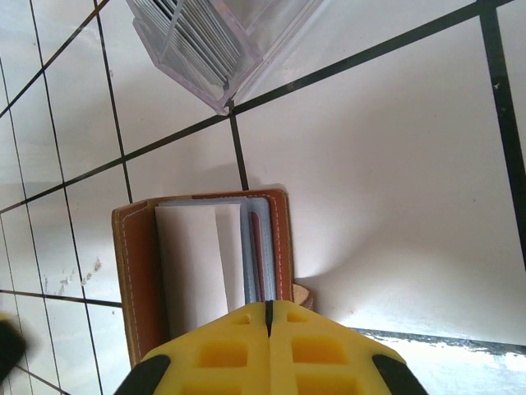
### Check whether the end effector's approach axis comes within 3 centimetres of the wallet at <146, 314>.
No.

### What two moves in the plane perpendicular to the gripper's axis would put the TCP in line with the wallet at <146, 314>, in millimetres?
Shift 60 millimetres to the left and 49 millimetres down.

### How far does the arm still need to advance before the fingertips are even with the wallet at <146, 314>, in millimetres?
About 49 millimetres, forward only.

